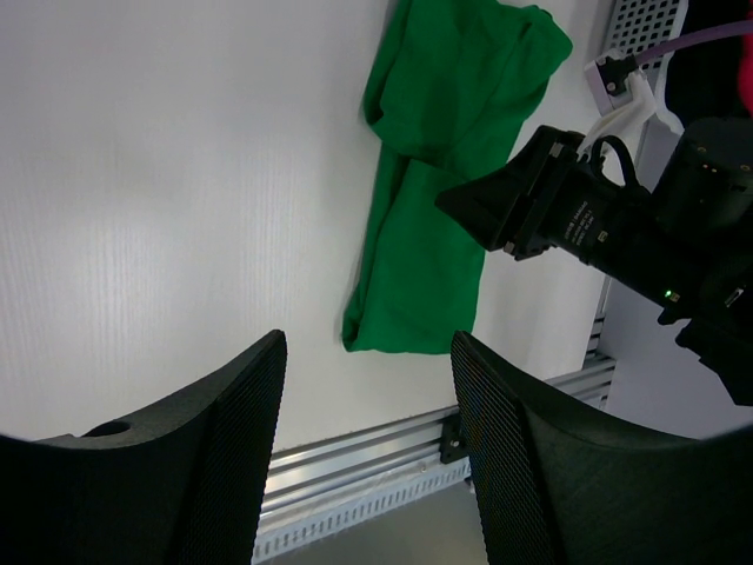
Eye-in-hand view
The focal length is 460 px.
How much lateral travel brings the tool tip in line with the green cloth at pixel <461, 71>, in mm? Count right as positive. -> 87
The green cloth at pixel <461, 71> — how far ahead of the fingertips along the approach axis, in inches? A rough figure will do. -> 14
